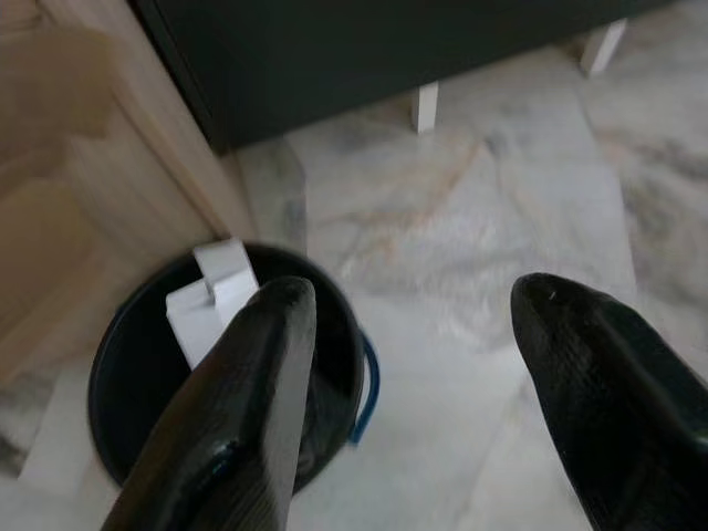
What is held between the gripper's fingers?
Nothing
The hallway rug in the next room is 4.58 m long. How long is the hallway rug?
4.58 m
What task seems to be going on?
It looks like the gripper is putting trash into a bin or taking something out of it.
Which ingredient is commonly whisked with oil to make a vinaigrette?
Vinegar
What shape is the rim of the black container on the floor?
The rim is round.
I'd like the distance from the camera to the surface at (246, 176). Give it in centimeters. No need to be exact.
88 centimetres
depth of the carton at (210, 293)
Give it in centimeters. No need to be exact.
52 centimetres
